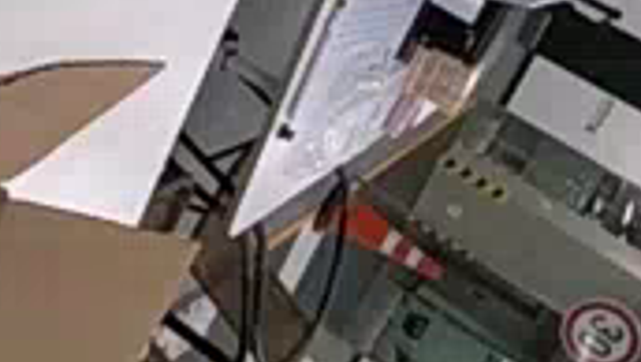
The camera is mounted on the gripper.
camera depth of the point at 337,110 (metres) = 1.3
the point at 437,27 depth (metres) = 1.5
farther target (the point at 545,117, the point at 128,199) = point at 545,117
